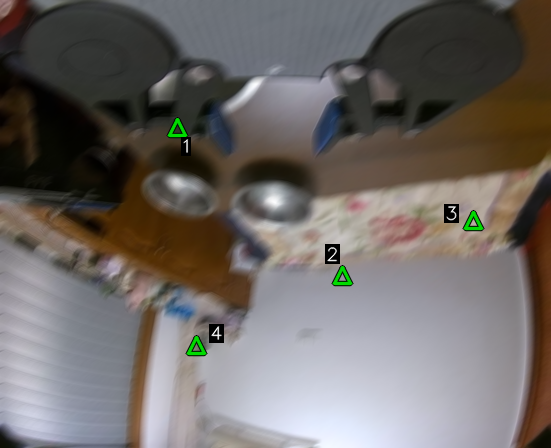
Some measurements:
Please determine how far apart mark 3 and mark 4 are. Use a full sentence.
Between mark 3 and mark 4, the distance is 2275 mm.
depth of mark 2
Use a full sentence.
From the lens, mark 2 is about 2077 mm away.
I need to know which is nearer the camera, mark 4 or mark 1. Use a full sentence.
Between mark 1 and mark 4, the nearer to the camera turns out to be mark 1.
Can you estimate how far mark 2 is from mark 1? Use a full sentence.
In the real scene, mark 1 and mark 2 are separated by 2170 mm, point to point.
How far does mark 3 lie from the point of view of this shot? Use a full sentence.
Mark 3 sits 861 mm from the camera.
